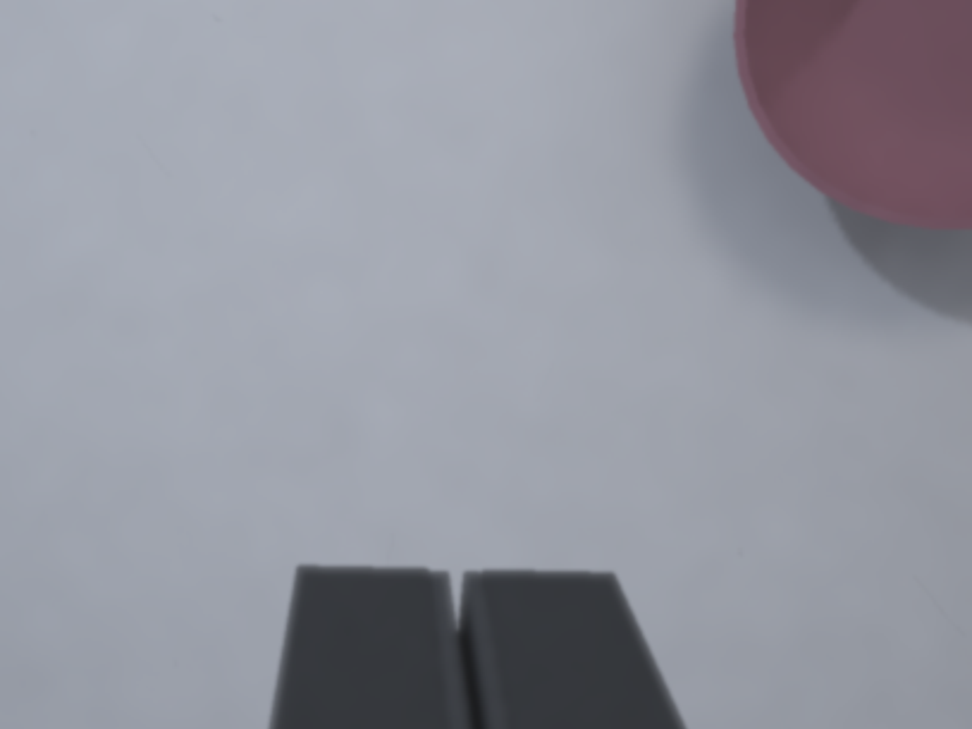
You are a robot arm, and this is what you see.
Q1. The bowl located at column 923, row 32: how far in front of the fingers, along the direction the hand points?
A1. 30.2 cm.

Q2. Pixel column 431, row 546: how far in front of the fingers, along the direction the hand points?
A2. 29.1 cm.

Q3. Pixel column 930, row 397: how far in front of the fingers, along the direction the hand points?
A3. 25.7 cm.

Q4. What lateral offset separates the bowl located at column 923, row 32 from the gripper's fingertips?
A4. Right by 17.1 cm.

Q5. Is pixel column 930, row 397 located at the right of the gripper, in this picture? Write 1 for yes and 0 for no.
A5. 1

